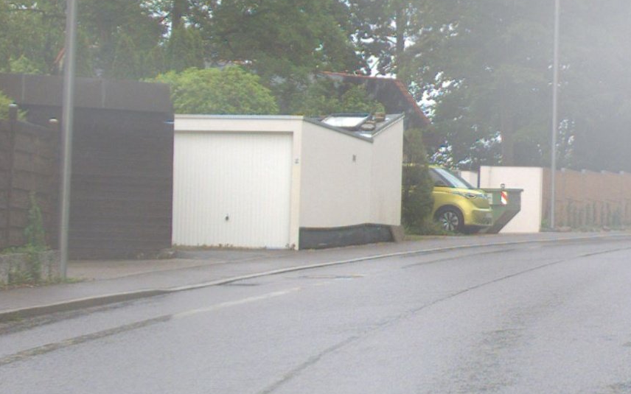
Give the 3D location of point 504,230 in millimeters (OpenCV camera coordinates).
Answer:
(5224, 904, 69566)

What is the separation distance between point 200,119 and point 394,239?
6.79 meters

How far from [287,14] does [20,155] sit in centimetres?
4780

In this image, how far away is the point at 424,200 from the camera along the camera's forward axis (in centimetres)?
6488

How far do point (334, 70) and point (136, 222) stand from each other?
36.2 metres

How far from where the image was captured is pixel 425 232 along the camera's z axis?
57.4 metres

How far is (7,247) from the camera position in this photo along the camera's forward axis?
30.3m

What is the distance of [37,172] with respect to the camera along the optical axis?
31473 millimetres

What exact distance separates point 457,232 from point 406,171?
4797 millimetres

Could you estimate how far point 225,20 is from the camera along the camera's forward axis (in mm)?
76270

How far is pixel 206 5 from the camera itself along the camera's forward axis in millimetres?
76960

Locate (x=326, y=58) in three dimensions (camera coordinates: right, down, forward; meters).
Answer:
(0.33, -4.27, 78.26)

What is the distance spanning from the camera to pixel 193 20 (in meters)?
77.3

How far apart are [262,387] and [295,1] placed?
195 feet

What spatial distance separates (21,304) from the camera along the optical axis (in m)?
26.3

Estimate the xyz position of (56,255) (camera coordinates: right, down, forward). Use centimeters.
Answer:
(-323, 73, 3175)

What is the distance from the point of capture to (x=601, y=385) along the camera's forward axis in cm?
1795
